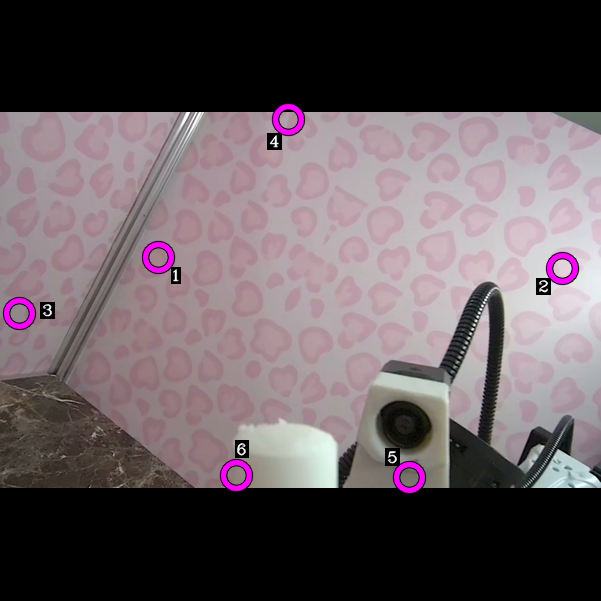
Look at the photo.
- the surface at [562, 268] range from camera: 72 cm.
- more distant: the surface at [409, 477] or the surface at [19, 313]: The surface at [19, 313].
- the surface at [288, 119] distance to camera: 81 cm.
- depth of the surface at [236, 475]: 7 cm.
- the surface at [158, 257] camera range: 81 cm.
